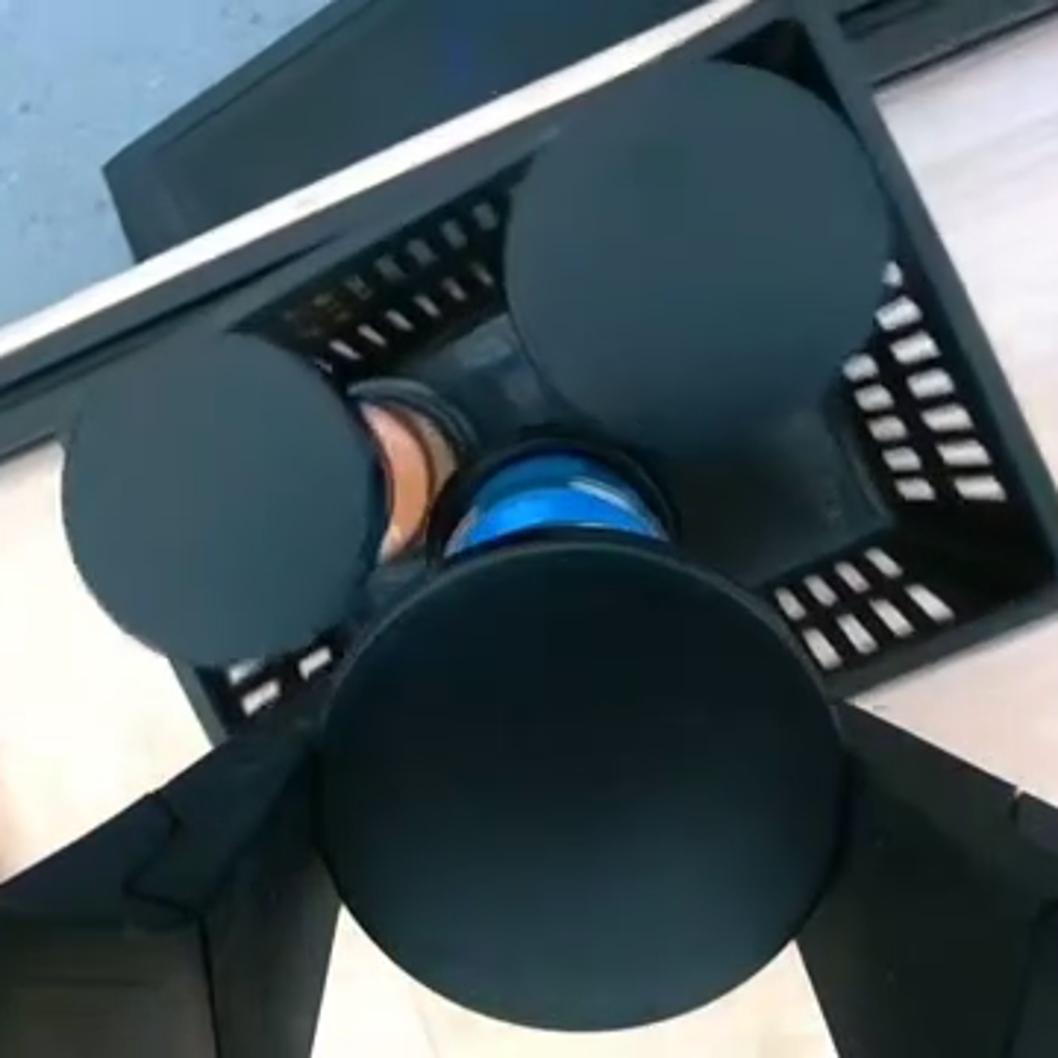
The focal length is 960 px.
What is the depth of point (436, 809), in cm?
8.4
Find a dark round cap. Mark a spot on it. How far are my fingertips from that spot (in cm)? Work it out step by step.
Where the fingertips would meet: at (545, 705), depth ≈ 11.0 cm
Dark round cap: at (583, 745), depth ≈ 8.3 cm
Forward = object depth − fingertip depth = 8.3 − 11.0 = -2.7 cm
Right of the fingertips ≈ 0.1 cm
Down from the fingertips ≈ -0.1 cm
Total distance = √(forward² + right² + down²) = √((-2.7)² + 0.1² + (-0.1)²) = 2.7 cm
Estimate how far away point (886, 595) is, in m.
0.182
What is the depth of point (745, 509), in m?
0.212
